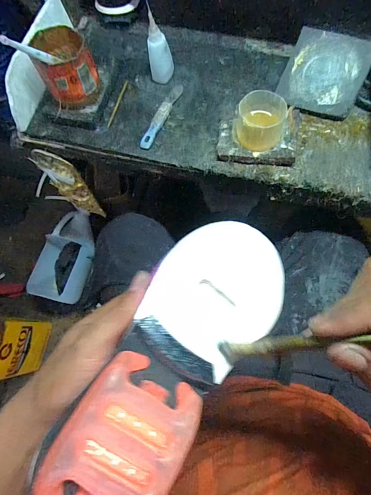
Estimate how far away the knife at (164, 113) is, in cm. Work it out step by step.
Edge pixels: (179, 84), (142, 149)
True size across the view ≈ 12.2 cm
Size in the image = √((179 - 142)² + (149 - 84)²) = 75 px
Focal length ≈ 280 px
Distance from the camera = focal length × true size / size in the image = 280 × 12.2 / 75 = 45.5 cm
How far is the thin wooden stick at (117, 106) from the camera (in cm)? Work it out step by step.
Edge pixels: (127, 80), (108, 128)
True size across the view ≈ 8.7 cm
Size in the image = √((127 - 108)² + (128 - 80)²) = 52 px
Distance from the camera = focal length × true size / size in the image = 280 × 8.7 / 52 = 46.8 cm
